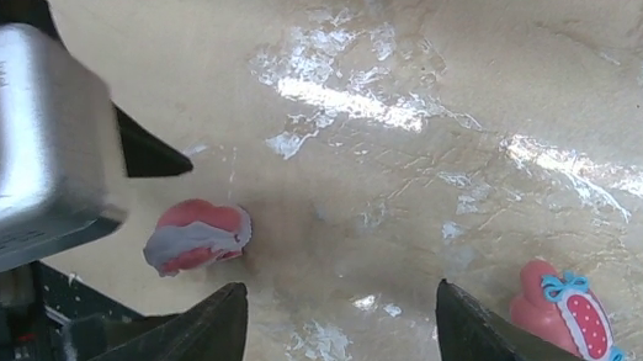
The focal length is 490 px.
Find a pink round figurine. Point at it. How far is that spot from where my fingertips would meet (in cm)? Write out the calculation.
Where the fingertips would meet: at (339, 293), depth ≈ 14.9 cm
Pink round figurine: at (198, 233), depth ≈ 25.1 cm
Forward = object depth - fingertip depth = 25.1 - 14.9 = 10.2 cm
Right of the fingertips ≈ -7.3 cm
Down from the fingertips ≈ -1.9 cm
Straight-line distance = √(forward² + right² + down²) = √(10.2² + (-7.3)² + (-1.9)²) = 12.7 cm
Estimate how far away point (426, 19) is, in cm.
26.2
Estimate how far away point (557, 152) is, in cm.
23.8
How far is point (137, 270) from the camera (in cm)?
33.5
